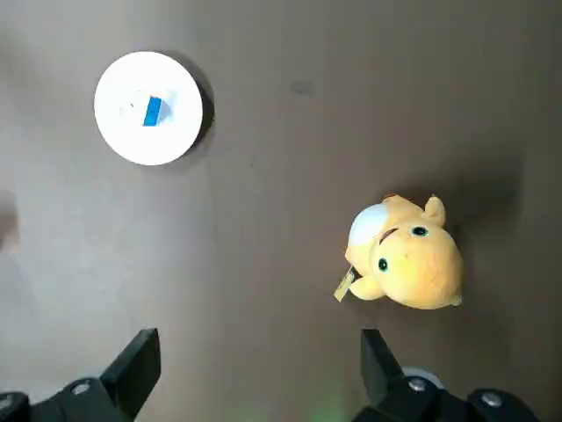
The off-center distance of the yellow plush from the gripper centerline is 149 mm to the right.
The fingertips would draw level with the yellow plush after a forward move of 242 mm.
